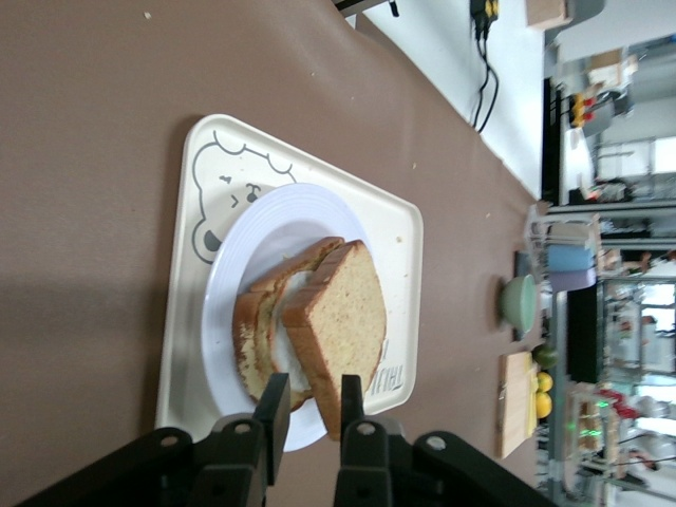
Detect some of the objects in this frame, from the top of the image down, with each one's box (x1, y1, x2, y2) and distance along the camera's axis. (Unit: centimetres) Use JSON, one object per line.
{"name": "white tray", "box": [155, 115, 422, 440], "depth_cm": 32.2}
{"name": "white plate", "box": [202, 184, 370, 451], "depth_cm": 33.5}
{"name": "sandwich", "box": [232, 238, 387, 439], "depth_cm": 27.3}
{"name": "green bowl", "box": [500, 275, 537, 333], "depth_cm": 92.2}
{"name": "green avocado", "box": [531, 343, 558, 370], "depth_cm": 114.4}
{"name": "wooden cutting board", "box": [497, 352, 537, 458], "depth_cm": 103.0}
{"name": "yellow lemon", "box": [537, 372, 553, 392], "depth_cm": 120.5}
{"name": "yellow lemon", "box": [536, 392, 552, 418], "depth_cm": 119.1}

